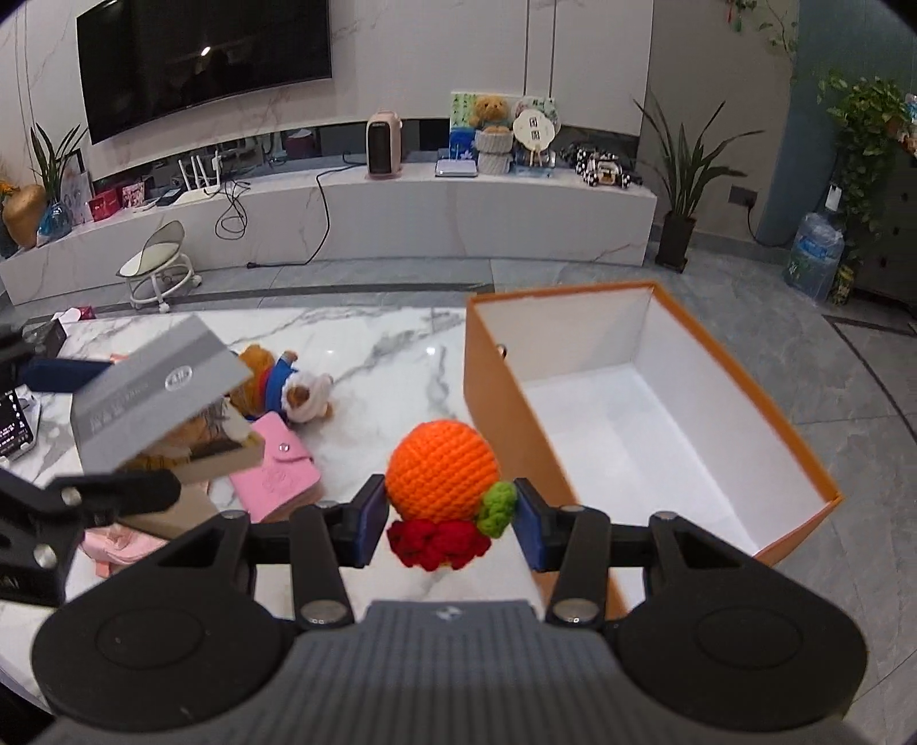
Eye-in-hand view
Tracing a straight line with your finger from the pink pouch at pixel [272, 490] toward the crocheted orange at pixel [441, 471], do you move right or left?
right
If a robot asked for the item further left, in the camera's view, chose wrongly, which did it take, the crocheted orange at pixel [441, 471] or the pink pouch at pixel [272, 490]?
the crocheted orange
